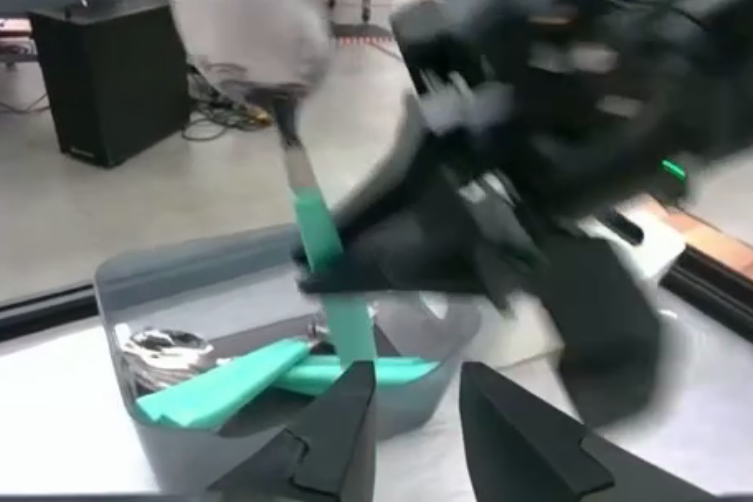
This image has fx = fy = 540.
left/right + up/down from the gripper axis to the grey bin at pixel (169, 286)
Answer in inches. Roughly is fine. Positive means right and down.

(-6, 3)

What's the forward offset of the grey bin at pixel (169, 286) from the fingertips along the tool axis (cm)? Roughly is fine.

28

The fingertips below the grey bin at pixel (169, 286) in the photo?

yes

